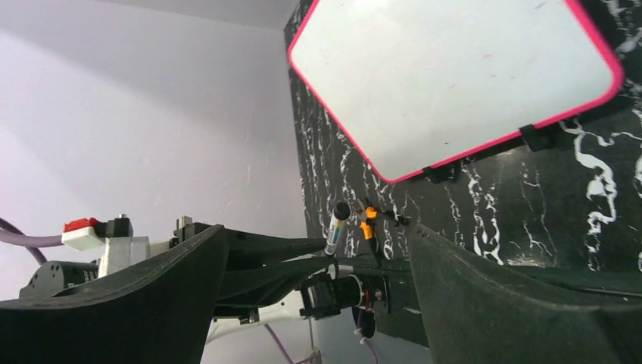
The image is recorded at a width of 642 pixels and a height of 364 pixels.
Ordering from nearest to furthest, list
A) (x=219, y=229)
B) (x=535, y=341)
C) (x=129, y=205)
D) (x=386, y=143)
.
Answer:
(x=535, y=341)
(x=219, y=229)
(x=386, y=143)
(x=129, y=205)

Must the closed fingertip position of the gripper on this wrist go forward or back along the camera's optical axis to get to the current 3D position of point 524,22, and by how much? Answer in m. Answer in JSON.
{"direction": "forward", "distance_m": 0.136}

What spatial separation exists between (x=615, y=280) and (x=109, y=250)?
0.422 metres

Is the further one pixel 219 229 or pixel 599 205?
pixel 599 205

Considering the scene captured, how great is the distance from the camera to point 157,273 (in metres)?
0.085

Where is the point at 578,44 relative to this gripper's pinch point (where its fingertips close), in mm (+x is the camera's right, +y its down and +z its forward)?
(221, -134, 119)

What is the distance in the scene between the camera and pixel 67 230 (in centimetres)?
21.1

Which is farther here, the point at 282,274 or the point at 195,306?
the point at 282,274

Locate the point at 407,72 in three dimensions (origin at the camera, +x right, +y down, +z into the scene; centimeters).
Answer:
(10.5, -13.8, 40.0)

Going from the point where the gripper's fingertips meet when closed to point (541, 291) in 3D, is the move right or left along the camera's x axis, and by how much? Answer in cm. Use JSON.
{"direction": "right", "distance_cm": 5.8}

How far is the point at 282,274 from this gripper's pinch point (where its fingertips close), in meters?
0.141

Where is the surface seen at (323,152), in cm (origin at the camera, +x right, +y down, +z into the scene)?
(0.5, -8.2, 83.1)

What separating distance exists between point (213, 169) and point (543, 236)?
0.788 m

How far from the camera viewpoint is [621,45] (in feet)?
0.955

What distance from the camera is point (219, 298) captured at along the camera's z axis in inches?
9.67

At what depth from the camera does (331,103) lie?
0.535m

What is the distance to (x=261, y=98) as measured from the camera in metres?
1.006

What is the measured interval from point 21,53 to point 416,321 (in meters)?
1.044

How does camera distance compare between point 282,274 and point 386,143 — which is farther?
point 386,143

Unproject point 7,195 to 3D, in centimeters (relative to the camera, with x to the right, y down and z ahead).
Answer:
(-69.6, 2.2, 72.1)

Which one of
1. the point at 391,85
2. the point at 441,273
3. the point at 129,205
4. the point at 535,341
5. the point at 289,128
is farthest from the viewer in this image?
the point at 289,128

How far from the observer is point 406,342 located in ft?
1.883

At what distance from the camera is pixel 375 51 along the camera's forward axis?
414mm

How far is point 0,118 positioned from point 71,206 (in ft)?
0.799

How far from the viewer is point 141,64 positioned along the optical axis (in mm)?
875

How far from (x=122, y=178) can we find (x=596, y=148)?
918 millimetres

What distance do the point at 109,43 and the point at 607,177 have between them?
3.447 ft
